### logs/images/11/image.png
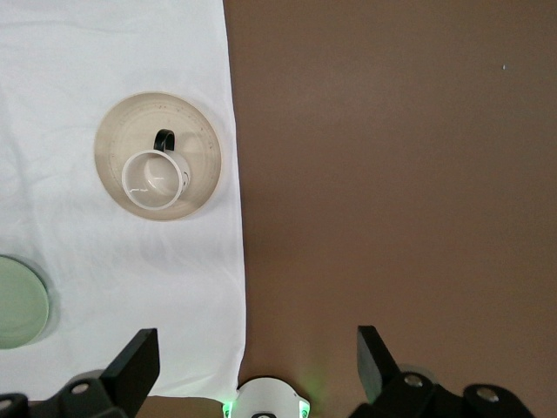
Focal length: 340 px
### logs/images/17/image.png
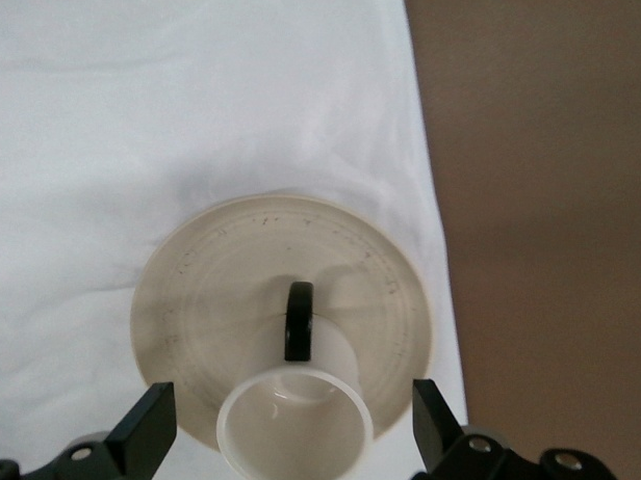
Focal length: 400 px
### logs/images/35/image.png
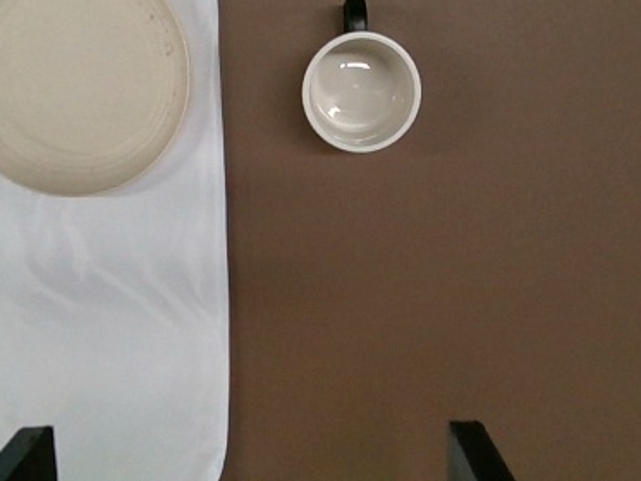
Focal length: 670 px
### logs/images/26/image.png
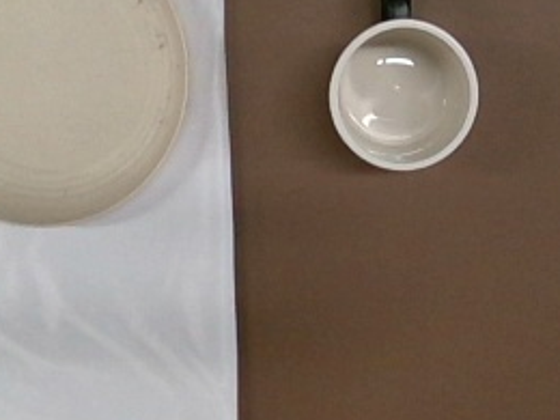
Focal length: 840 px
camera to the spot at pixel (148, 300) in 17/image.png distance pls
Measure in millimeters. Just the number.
305

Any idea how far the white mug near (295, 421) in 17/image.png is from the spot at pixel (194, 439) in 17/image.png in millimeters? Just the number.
97

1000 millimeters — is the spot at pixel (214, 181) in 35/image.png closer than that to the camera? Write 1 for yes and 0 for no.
1

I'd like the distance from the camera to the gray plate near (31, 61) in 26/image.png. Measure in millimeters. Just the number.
622

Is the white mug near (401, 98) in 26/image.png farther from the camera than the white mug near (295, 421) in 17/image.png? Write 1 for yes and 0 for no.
1

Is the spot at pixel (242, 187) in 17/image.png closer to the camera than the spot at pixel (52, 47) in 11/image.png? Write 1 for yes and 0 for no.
1

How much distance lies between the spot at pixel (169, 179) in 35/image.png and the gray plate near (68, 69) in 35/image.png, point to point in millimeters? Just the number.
137

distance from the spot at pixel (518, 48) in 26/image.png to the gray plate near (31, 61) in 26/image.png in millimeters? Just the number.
356

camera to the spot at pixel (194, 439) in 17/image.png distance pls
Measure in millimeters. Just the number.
352

